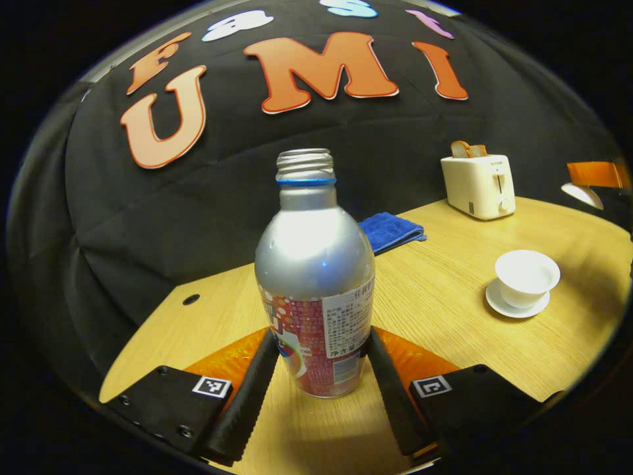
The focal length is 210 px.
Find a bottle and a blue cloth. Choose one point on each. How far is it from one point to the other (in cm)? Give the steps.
Bottle: pixel (313, 264), depth ≈ 7.9 cm
Blue cloth: pixel (390, 231), depth ≈ 43.4 cm
Gap across the image ≈ 15.4 cm
Depth gap = 43.4 − 7.9 = 35.5 cm
Straight-line distance = √(gap across the image² + depth gap²) = √(15.4² + 35.5²) = 38.7 cm
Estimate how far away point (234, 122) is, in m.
0.387
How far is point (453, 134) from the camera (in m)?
0.495
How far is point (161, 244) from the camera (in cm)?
45.9
